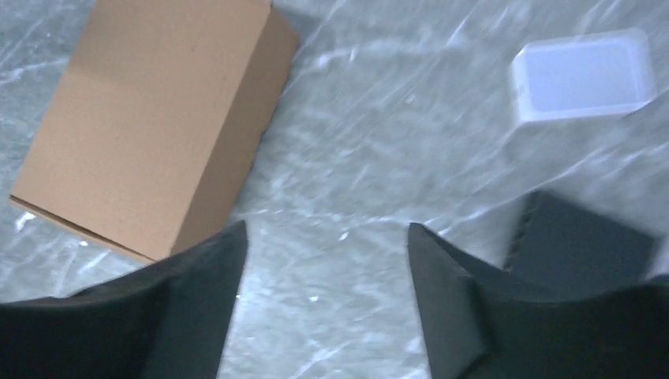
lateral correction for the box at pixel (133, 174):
18.3 centimeters left
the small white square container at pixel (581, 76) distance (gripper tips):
30.0 centimeters
